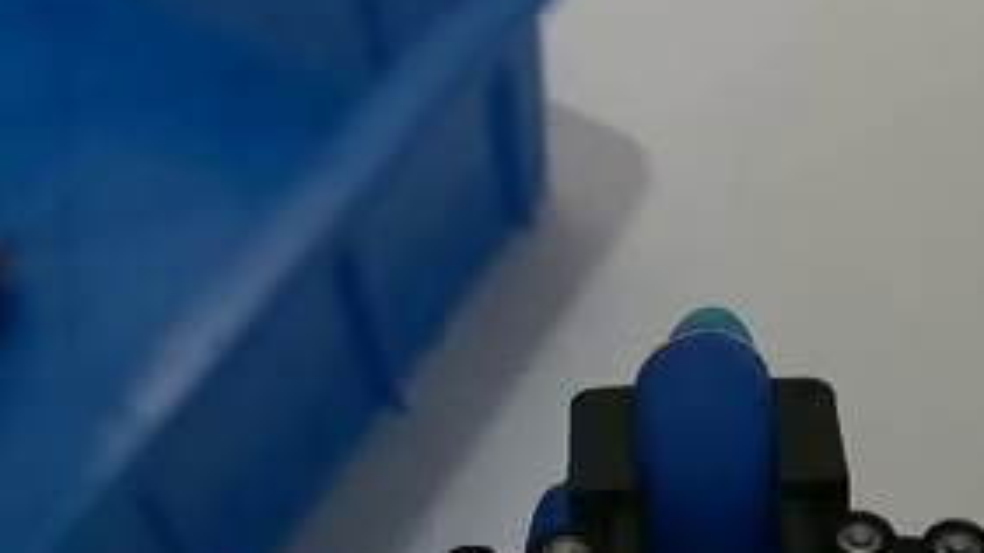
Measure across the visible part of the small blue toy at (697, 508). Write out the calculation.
True size ≈ 1.5 cm
Edge pixels: (645, 510), (778, 505)
Apparent size = √((778 - 645)² + (510 - 505)²) = 133 px
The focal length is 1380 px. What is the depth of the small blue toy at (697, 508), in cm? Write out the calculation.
Depth = focal length × true size / apparent size = 1380 × 1.5 / 133 = 15.6 cm
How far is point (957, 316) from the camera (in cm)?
27.1
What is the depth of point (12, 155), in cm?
29.2
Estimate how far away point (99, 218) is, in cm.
28.1
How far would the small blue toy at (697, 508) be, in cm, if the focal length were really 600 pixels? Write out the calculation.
Depth = focal length × true size / apparent size = 600 × 1.5 / 133 = 6.8 cm
